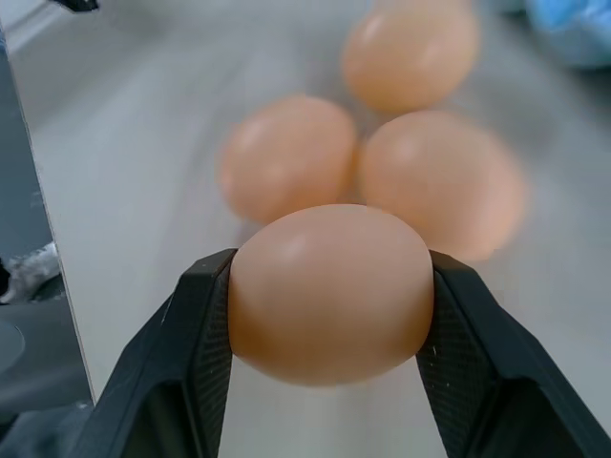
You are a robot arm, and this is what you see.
| range to pixel (386, 76) | 12.7cm. |
| pixel (321, 325) distance to camera | 7.4cm. |
| pixel (489, 242) observed depth | 9.4cm. |
| pixel (194, 87) distance from viewpoint | 18.3cm. |
| shallower of pixel (14, 356) and pixel (388, 252) | Pixel (388, 252). |
| true distance pixel (321, 325) to pixel (215, 415) | 2.6cm. |
| pixel (215, 415) range from camera | 6.9cm. |
